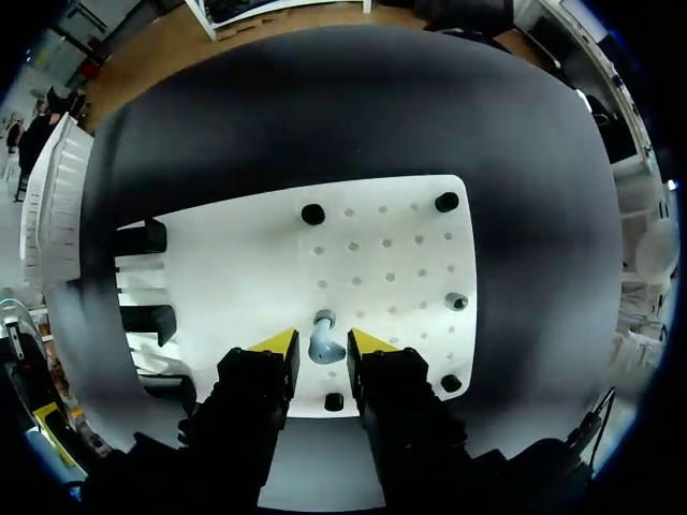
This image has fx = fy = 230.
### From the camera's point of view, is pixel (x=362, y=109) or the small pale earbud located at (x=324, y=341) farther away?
Pixel (x=362, y=109).

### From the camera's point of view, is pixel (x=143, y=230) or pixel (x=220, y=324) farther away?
Pixel (x=220, y=324).

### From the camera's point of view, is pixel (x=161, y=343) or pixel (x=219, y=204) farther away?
Pixel (x=219, y=204).

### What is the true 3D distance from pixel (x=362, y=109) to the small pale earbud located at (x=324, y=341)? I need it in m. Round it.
About 0.15 m.

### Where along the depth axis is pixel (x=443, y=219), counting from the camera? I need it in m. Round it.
About 0.13 m.

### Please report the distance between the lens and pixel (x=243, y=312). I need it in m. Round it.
About 0.13 m.

